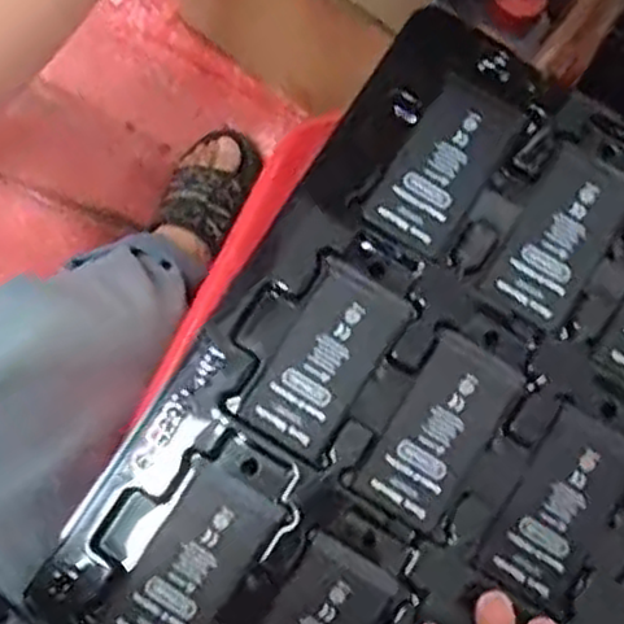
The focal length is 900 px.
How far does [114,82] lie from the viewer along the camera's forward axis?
3.356 feet

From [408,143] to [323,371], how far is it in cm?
11.4

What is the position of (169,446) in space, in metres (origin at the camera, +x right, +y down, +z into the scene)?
(-0.062, 0.059, 0.390)

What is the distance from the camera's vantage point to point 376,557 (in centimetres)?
38.2

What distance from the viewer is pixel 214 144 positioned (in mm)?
945

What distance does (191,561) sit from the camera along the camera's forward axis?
383 mm

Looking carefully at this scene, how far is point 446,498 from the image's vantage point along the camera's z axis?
0.389 metres

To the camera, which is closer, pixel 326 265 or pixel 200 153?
pixel 326 265

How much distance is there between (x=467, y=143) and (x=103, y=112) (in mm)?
688

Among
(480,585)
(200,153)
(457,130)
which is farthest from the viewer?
(200,153)

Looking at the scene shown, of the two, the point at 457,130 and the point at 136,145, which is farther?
the point at 136,145

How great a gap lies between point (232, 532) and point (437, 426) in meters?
0.102

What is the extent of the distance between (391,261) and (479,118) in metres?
0.081

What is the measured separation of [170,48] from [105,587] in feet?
2.411

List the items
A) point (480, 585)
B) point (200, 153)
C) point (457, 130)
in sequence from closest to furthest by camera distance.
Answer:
point (480, 585), point (457, 130), point (200, 153)

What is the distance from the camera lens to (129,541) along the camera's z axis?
0.384m

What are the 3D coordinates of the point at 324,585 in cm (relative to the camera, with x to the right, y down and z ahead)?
(0.6, 11.8, 38.0)

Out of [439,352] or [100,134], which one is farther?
[100,134]

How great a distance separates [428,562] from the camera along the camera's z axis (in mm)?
380

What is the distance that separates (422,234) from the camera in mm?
415

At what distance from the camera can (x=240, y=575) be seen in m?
0.381

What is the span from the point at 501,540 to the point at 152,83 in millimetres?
766

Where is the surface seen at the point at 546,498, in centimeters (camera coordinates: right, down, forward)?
(10.4, 8.3, 38.8)
